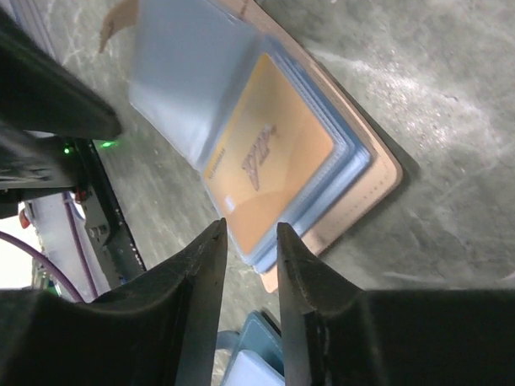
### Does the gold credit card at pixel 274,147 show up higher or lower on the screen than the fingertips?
In the photo, the gold credit card at pixel 274,147 appears higher than the fingertips.

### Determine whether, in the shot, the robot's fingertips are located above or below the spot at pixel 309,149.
The robot's fingertips appear below the spot at pixel 309,149 in the shot.

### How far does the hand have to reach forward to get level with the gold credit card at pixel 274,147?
Projected onto the approach axis, the distance from the fingertips to the gold credit card at pixel 274,147 comes to 1.2 inches.

